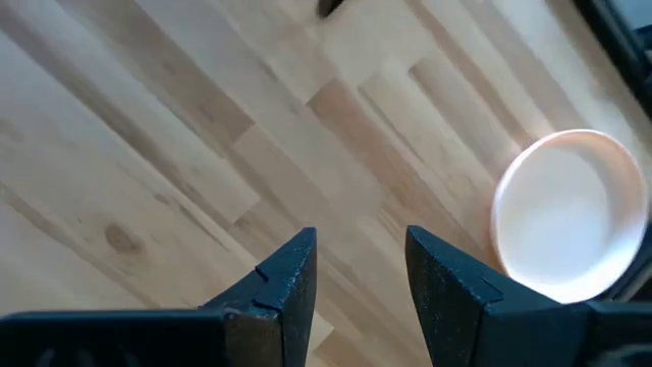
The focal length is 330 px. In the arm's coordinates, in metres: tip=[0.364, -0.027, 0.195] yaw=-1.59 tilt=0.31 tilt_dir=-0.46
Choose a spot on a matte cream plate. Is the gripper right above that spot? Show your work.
Matte cream plate: pixel (568, 210)
Going straight down, the gripper lands at: (315, 186)
Offset right in the image: about 0.285 m
Offset up in the image: about -0.031 m
Image right, in the arm's axes = (cos(yaw), sin(yaw)) = (cos(-1.59), sin(-1.59)) = (-0.019, -1.000)
Image up, in the arm's axes = (-sin(yaw), cos(yaw)) = (1.000, -0.019)
Move = offset right * image right + offset up * image up = 0.285 * (-0.019, -1.000) + (-0.031) * (1.000, -0.019) = (-0.036, -0.284) m
Target = tip + move = (0.364, -0.027) + (-0.036, -0.284) = (0.328, -0.311) m
Distance to move = sqrt((-0.036)^2 + (-0.284)^2) = 0.286 m
Lined up (within 0.02 m)? 0.286 >= 0.02, so no
